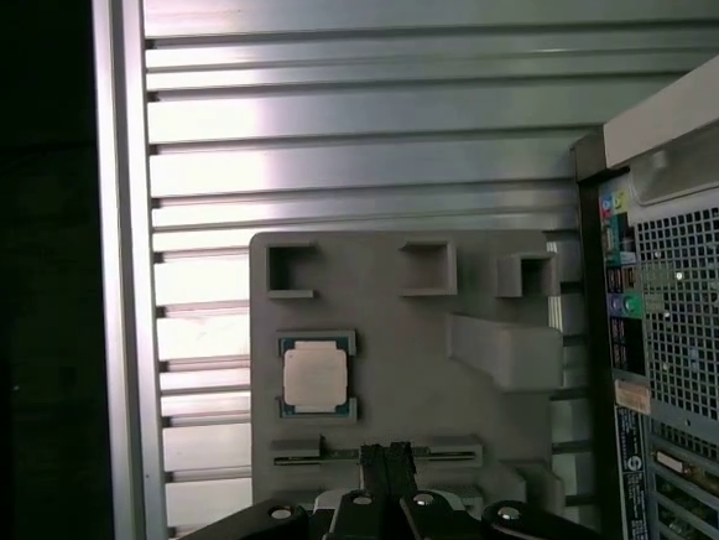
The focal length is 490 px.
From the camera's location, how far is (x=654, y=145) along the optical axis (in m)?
0.269

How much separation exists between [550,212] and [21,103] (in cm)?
127.9

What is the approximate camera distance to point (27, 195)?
1152 mm

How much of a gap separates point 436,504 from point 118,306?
310 mm

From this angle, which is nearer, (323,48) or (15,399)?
(323,48)

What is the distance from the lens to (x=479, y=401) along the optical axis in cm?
35.7

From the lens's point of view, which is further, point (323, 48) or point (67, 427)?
point (67, 427)

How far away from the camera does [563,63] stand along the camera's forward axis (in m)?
0.376

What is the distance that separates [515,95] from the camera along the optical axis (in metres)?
0.374

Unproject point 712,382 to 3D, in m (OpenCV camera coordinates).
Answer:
(0.188, 0.060, 0.261)

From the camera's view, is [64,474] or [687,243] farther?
[64,474]

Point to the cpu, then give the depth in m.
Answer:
[317, 377], 0.337 m

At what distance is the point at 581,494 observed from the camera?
0.364 meters

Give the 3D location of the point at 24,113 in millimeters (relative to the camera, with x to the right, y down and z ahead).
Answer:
(-801, -374, 1151)

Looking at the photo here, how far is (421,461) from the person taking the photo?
0.340m

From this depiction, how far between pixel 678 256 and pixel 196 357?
31.8 centimetres

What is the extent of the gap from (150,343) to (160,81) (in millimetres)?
194

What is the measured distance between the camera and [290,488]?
1.137ft
